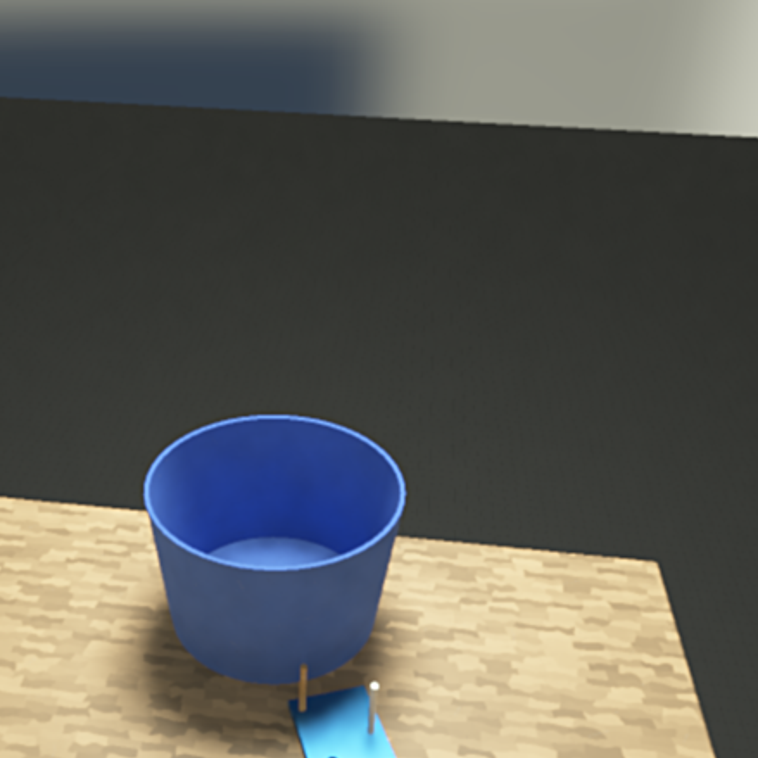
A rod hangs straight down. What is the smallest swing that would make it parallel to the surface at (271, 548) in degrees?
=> 90
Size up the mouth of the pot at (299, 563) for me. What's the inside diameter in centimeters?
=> 21
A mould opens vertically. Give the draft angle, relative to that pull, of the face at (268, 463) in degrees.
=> 6
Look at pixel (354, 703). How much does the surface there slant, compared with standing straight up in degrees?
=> 90
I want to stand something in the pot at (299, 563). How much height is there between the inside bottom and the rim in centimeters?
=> 13
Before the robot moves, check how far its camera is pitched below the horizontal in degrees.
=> 29
